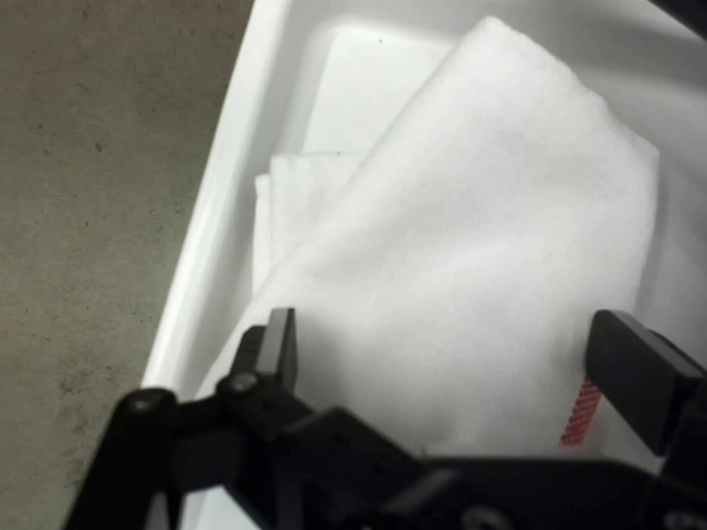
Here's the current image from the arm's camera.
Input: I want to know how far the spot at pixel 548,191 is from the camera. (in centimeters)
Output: 16.1cm.
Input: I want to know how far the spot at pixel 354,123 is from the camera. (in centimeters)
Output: 20.5cm.
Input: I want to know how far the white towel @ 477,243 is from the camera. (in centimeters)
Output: 16.2cm.
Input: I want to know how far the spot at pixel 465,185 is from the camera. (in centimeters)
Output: 15.9cm.
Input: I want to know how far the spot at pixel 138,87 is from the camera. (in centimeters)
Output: 101.9cm.
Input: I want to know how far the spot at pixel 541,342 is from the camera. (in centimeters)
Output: 16.1cm.
